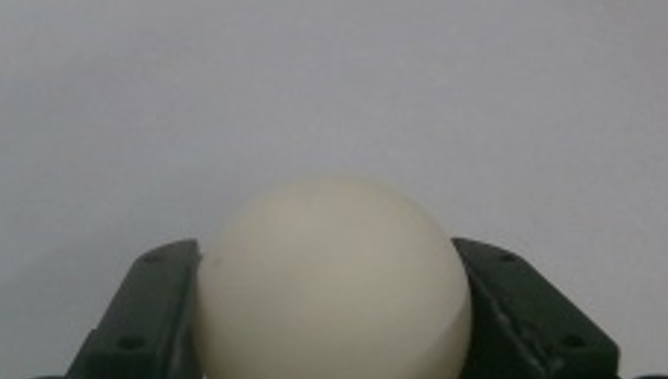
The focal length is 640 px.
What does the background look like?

It is a plain, pale grey surface.

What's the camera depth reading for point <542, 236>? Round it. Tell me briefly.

It's 18 cm away.

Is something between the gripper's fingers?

Yes, there is.

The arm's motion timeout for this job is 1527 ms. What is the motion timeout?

1527 ms

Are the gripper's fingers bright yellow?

No, the gripper's fingers are black or very dark.

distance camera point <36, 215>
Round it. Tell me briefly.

The depth is 14 cm.

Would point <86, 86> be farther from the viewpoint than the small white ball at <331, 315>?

yes

